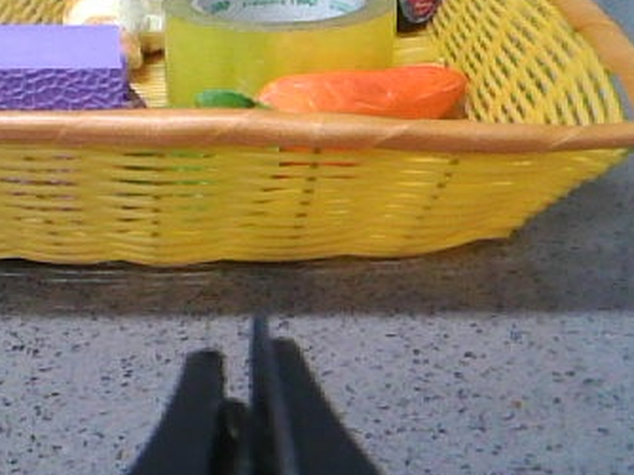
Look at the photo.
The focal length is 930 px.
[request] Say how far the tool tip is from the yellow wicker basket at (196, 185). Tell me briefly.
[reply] Something like 6.5 inches.
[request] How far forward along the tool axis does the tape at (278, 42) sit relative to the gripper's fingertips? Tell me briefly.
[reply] 11.3 inches in the pointing direction.
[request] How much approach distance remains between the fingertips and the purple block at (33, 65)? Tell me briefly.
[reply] Roughly 7.9 inches ahead of the tips.
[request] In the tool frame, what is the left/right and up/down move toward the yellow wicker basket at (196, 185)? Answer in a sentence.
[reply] Shift 0.5 inches left and 1.3 inches down.
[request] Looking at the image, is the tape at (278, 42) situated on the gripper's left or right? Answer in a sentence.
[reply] I'm going with right.
